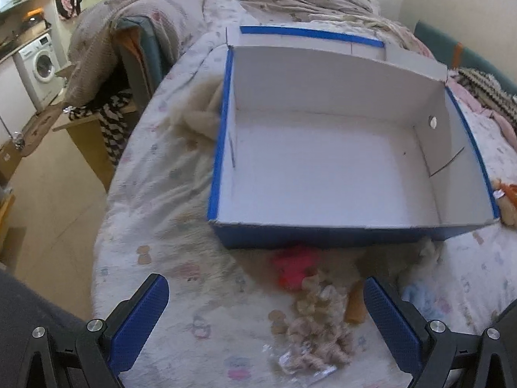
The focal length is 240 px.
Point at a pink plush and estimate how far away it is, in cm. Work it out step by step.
Position in the image: (297, 263)
Endpoints: (279, 274), (317, 261)
Span in pixels = sqrt((317 - 279)^2 + (274 - 261)^2) = 40 px
True span: about 4.3 cm
Distance = focal length * true span / span in pixels = 240 * 4.3 / 40 = 25.8 cm
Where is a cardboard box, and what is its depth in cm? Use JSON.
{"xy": [345, 140], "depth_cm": 34.0}
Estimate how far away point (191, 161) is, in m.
0.346
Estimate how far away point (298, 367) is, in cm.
17.8
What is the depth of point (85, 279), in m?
0.706
